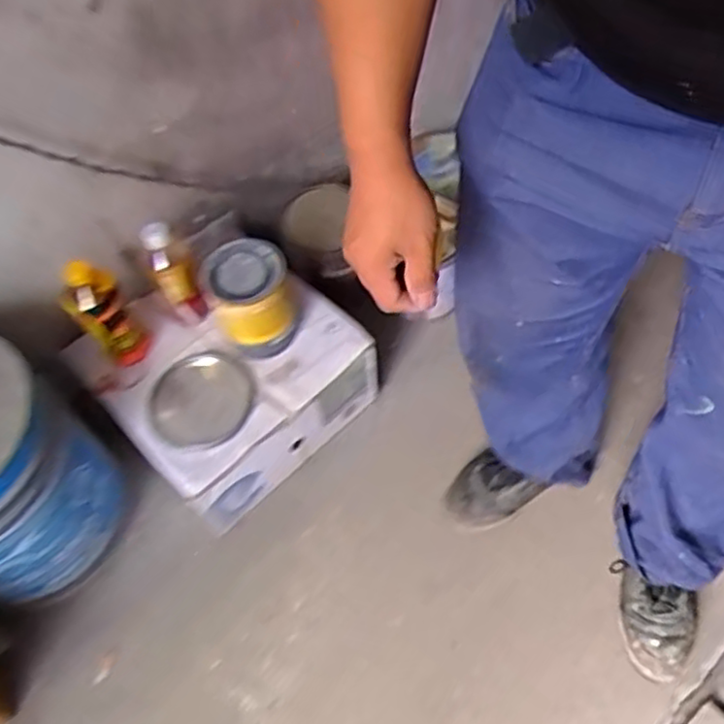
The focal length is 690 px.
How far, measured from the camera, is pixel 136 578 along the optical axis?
1028 millimetres

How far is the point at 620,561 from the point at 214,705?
59.5 centimetres

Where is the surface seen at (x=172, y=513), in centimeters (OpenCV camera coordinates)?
(-29.3, 23.5, 106.7)

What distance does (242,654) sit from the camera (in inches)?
38.65

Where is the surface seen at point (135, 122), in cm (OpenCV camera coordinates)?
(-30.4, -32.1, 92.6)

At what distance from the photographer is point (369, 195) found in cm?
48.7

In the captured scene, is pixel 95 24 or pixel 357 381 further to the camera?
pixel 357 381

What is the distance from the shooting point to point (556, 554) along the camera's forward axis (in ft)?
3.351

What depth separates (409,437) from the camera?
3.718ft

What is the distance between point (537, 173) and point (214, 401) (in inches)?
23.83

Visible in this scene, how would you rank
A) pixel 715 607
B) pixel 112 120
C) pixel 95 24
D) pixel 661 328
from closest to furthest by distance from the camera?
pixel 95 24
pixel 112 120
pixel 715 607
pixel 661 328

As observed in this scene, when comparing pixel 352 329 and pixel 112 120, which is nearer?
pixel 112 120

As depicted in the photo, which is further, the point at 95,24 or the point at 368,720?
the point at 368,720

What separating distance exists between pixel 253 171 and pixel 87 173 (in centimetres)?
28.0

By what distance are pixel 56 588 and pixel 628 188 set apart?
36.77 inches

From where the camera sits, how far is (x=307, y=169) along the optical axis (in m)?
1.233

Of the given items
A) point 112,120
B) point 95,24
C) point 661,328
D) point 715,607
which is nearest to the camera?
point 95,24

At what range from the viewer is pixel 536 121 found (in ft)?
1.647

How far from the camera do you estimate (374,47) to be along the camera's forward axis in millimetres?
437

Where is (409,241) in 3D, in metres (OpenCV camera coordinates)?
(0.034, -0.088, 0.503)

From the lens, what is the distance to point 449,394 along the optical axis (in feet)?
3.765

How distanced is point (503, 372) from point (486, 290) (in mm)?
153

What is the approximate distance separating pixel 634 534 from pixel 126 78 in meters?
0.884
